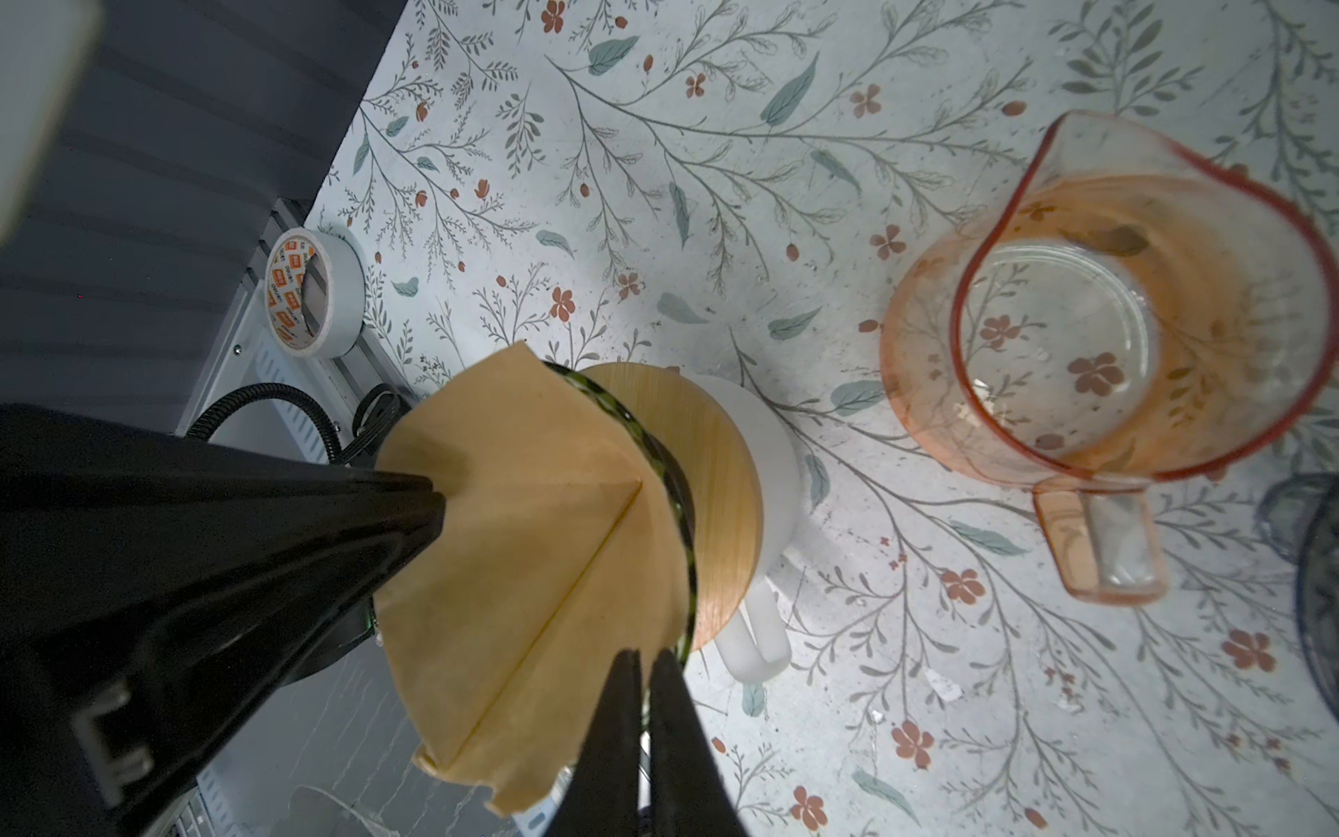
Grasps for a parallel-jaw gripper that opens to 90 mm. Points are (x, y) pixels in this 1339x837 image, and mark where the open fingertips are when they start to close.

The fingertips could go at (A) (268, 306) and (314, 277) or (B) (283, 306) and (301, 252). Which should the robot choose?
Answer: A

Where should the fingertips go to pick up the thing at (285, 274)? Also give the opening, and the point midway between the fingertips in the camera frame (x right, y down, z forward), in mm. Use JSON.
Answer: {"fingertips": [[315, 371], [319, 326]], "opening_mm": 35, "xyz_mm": [-267, -44, 380]}

